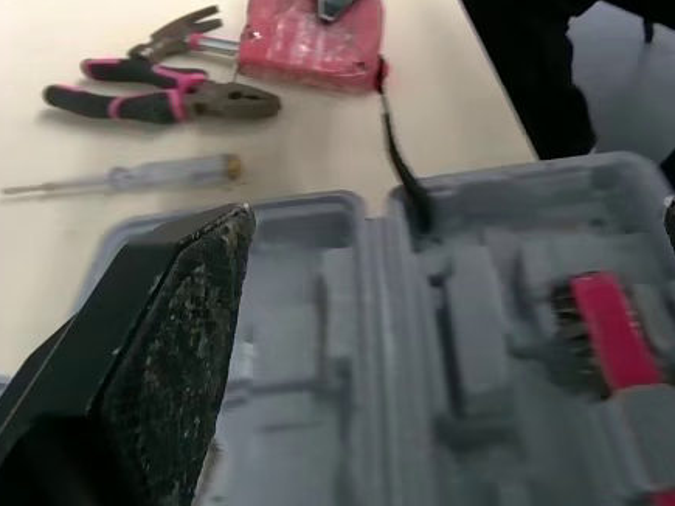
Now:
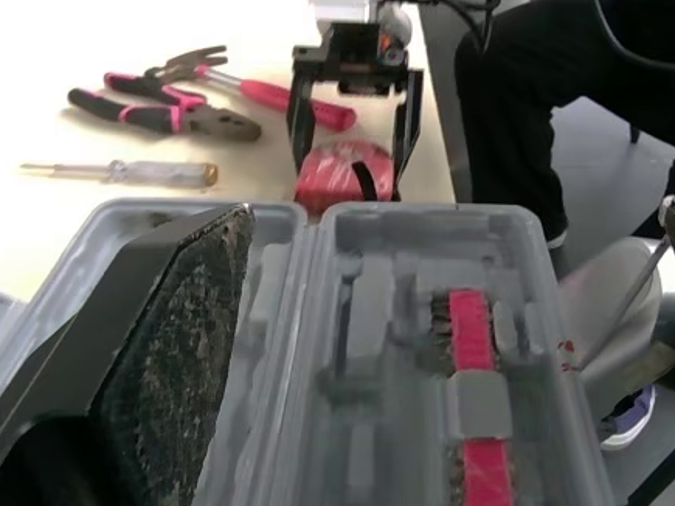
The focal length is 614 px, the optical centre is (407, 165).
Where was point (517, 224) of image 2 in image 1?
[628, 174]
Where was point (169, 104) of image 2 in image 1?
[166, 87]
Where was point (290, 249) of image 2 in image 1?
[356, 252]
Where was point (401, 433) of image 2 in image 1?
[561, 487]
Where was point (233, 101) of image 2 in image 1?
[240, 72]
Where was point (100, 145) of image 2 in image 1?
[93, 150]
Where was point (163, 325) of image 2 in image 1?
on the gripper
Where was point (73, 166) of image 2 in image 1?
[66, 183]
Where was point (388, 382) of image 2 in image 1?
[525, 415]
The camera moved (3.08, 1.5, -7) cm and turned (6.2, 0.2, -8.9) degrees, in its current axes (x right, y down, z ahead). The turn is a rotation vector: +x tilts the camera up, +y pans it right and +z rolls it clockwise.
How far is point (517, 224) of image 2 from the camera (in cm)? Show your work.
In image 1: (628, 174)
Lens distortion: small
Corrected for the turn = (628, 174) rotated by (-6.2, -0.2, 8.9) degrees = (619, 275)
Shift in x = 619 − 517 = 102 px
Pixels from centre = 619 − 407 = 212 px
Depth = (focal length × move right − pixels from centre × move ahead) / shift = (614 × 3.08 − 212 × (-7)) / 102 = (1891.12 − (-1484)) / 102 = 3375.12 / 102 = 33.1 cm
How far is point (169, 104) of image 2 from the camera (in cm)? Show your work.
In image 1: (166, 87)
Lens distortion: small
Corrected for the turn = (166, 87) rotated by (-6.2, -0.2, 8.9) degrees = (176, 117)
Shift in y = 117 − 104 = 13 px
Pixels from centre = 117 − 165 = -48 px
Depth = (focal length × move down − pixels from centre × move ahead) / shift = (614 × 1.5 − (-48) × (-7)) / 13 = (921 − 336) / 13 = 585 / 13 = 45.0 cm
